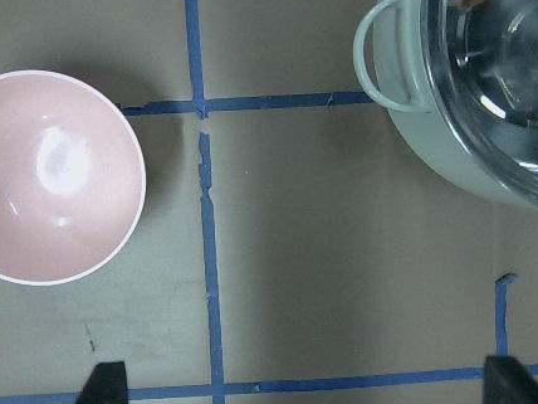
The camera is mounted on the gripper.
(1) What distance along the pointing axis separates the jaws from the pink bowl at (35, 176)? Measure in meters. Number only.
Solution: 0.300
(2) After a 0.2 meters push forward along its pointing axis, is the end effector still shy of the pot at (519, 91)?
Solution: Yes.
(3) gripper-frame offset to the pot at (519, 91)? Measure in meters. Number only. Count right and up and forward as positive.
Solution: [0.180, 0.081, 0.282]
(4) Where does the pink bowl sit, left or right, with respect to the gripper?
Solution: left
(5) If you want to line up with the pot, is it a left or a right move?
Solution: right
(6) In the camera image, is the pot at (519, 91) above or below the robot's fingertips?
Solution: Above.
